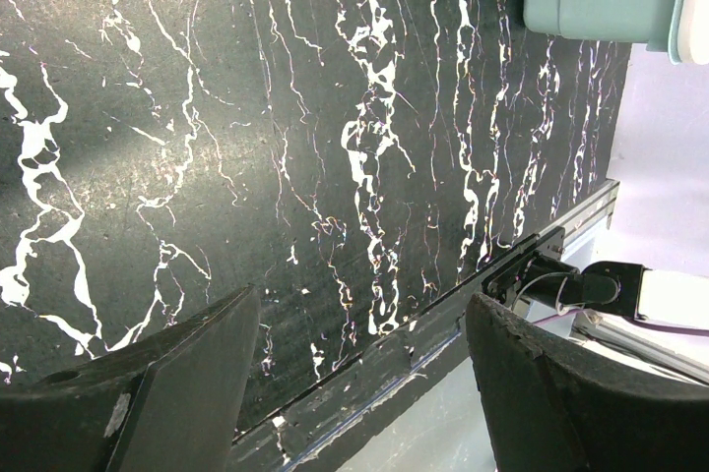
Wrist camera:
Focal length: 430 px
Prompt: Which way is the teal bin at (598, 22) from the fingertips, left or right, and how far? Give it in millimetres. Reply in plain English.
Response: Measured left/right from the fingertips, the teal bin at (598, 22) sits 187 millimetres right.

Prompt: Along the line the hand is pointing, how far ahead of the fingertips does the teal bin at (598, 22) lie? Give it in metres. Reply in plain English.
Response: The approach-axis offset between the TCP and the teal bin at (598, 22) is 0.266 metres.

